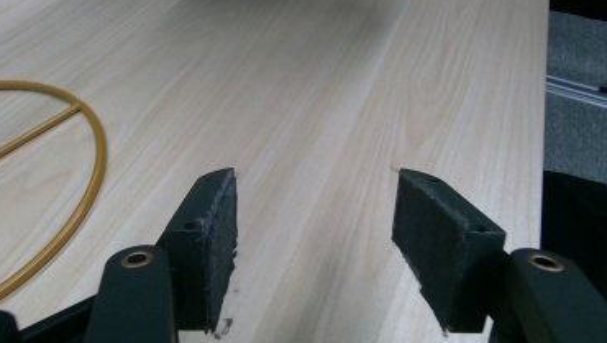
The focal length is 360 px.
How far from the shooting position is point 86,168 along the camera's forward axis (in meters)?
0.19

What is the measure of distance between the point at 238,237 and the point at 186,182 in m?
0.04

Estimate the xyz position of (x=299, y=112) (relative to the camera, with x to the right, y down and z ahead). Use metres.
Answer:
(-0.003, -0.037, 0.222)

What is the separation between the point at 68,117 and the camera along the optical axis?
210 mm

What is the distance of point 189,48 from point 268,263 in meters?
0.17

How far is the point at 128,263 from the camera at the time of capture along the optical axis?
0.216 ft

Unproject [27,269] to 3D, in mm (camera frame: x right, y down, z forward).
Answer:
(-125, 44, 152)

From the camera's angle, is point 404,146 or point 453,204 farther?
point 404,146

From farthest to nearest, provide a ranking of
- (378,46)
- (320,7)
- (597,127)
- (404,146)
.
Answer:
1. (597,127)
2. (320,7)
3. (378,46)
4. (404,146)

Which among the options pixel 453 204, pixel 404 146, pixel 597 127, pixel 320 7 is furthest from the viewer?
pixel 597 127

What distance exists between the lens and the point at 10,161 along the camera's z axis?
7.43 inches

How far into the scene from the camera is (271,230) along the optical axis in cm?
17.4

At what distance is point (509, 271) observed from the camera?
70 mm

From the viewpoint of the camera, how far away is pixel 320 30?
0.904 feet

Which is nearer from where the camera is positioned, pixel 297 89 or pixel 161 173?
pixel 161 173

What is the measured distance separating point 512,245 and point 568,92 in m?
1.40

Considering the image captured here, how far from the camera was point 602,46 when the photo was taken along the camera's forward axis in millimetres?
1456

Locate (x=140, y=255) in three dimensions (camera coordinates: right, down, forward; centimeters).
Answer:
(-3.2, 1.7, 6.8)

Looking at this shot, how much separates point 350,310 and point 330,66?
0.17 meters

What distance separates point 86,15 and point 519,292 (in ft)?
1.09

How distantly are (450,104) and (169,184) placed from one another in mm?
180

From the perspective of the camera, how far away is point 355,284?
16.1cm

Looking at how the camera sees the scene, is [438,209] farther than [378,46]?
No
